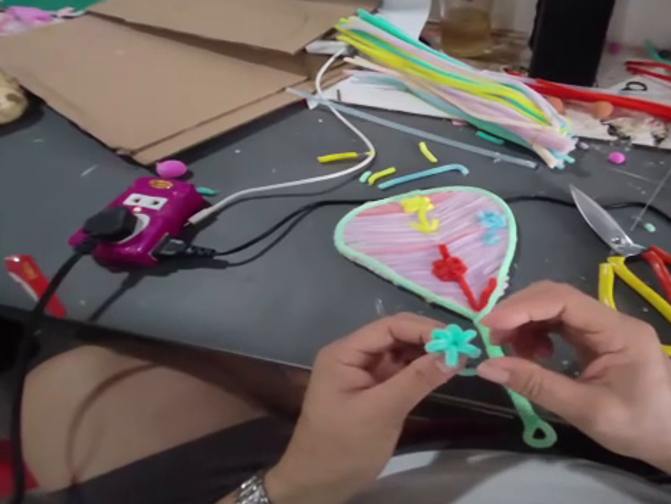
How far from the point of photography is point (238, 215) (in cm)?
44.7

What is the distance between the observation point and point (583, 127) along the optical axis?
1.453 feet

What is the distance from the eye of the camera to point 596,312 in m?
0.207

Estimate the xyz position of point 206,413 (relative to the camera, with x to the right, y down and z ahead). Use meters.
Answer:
(-0.095, 0.166, 0.420)

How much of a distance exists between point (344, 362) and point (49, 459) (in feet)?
0.896

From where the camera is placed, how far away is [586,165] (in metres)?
0.421

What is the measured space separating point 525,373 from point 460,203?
0.232 m

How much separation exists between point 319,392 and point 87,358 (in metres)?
0.258

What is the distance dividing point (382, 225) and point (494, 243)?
0.327 feet

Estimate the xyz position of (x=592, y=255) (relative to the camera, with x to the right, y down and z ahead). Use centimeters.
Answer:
(21.7, 0.5, 36.2)

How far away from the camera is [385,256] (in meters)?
0.389

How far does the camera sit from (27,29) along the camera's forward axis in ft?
2.126

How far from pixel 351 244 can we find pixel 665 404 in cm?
26.8

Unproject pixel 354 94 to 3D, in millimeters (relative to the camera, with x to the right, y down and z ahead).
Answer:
(23, -238, 521)

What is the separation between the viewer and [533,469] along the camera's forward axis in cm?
29.7

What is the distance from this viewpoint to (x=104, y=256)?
1.374 ft

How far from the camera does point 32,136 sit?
1.857 ft
